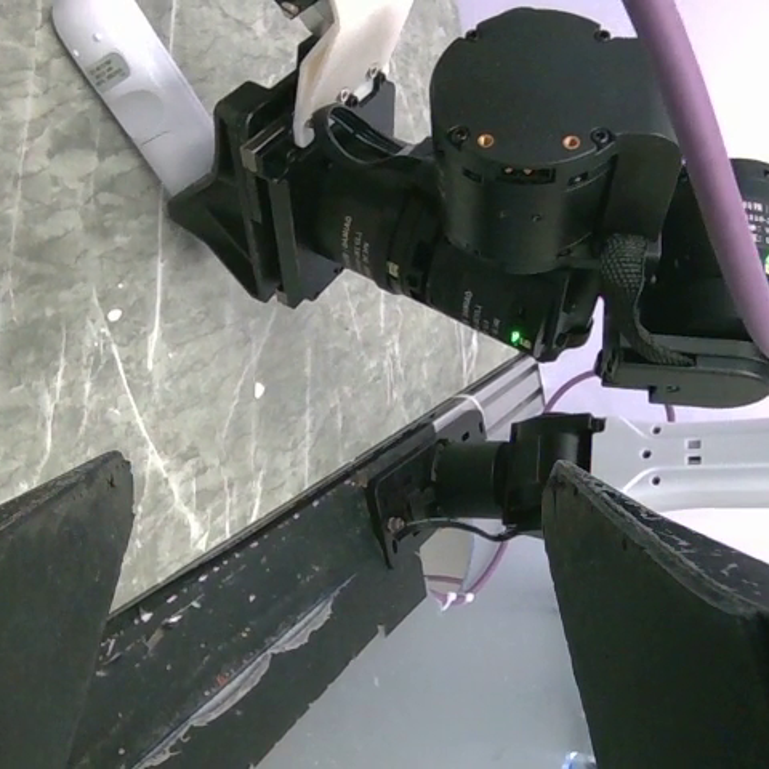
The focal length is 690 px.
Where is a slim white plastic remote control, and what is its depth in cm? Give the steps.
Pixel: (106, 32)
Edge pixels: (105, 104), (172, 59)
Apparent size = √((172 − 105)² + (104 − 59)²) = 81 px
Real size ≈ 3.9 cm
Distance = focal length × real size ÷ apparent size = 690 × 3.9 ÷ 81 = 33.2 cm
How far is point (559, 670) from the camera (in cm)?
80.6
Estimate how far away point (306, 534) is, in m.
0.441
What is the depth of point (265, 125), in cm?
25.1
